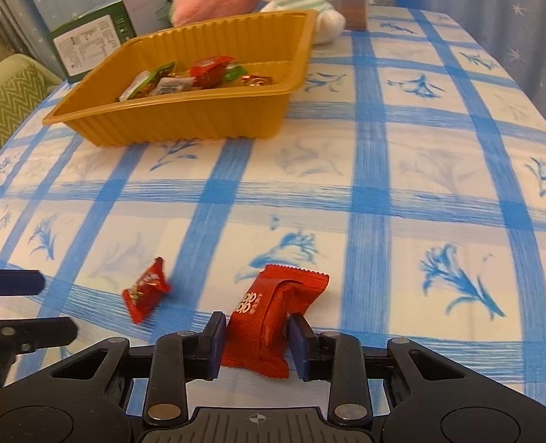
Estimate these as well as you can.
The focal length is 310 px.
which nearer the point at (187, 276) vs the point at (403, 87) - the point at (187, 276)
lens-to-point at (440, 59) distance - 34.0 cm
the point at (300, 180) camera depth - 24.3 cm
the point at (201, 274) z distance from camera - 20.7 cm
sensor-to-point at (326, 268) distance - 19.6 cm
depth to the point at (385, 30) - 41.4 cm
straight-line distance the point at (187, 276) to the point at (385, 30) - 46.3 cm
